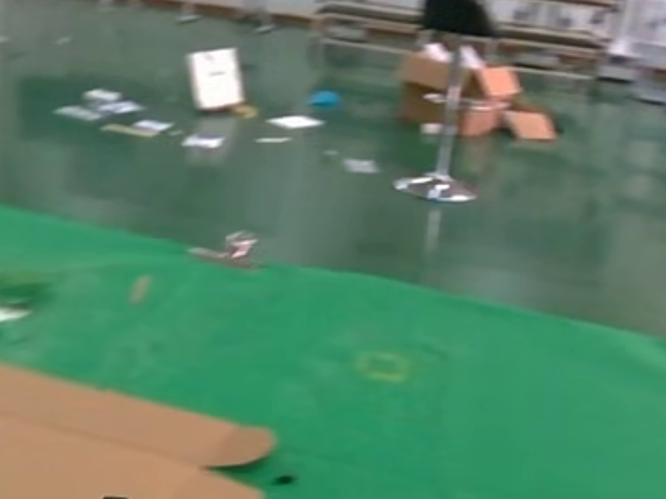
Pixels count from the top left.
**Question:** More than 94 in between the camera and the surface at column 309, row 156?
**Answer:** Yep.

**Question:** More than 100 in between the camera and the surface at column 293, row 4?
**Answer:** Yep.

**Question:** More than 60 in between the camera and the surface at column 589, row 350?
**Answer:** Nope.

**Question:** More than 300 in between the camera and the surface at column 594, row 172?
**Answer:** Nope.

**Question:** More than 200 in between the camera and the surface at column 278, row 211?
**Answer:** Nope.

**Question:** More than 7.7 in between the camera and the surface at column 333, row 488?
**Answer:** Yep.

